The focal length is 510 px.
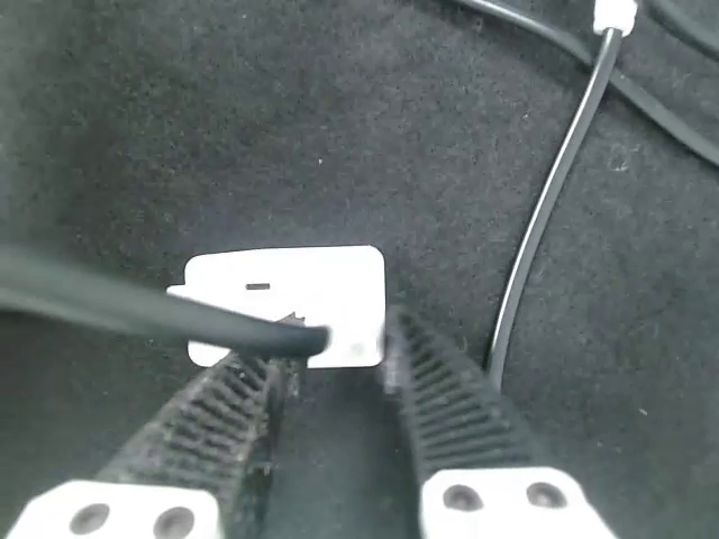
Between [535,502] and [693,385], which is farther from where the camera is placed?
[693,385]

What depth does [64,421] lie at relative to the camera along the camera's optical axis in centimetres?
14.3

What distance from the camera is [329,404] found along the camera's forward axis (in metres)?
0.145

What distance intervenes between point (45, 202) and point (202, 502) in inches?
4.13

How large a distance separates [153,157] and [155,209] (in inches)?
0.56

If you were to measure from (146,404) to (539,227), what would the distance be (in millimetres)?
121

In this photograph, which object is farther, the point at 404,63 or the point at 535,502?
the point at 404,63

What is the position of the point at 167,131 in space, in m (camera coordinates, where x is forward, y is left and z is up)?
(0.140, 0.051, 0.036)

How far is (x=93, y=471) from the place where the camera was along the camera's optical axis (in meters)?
0.145

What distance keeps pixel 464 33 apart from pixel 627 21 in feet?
0.134

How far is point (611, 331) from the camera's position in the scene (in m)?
0.147

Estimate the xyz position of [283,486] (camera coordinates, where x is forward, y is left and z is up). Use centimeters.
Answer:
(14.6, 2.0, -6.4)

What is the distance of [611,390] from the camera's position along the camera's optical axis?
0.485ft

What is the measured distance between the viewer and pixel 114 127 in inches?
5.49

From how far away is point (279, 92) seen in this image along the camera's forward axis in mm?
140

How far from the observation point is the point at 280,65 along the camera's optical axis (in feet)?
0.460

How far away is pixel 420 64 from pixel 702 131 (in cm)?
8.2

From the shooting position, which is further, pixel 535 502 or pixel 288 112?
pixel 288 112

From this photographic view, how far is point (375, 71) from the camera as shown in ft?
0.462

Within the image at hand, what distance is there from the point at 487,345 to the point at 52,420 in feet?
0.407

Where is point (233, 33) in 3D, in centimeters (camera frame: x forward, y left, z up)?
(13.9, 3.3, 6.2)
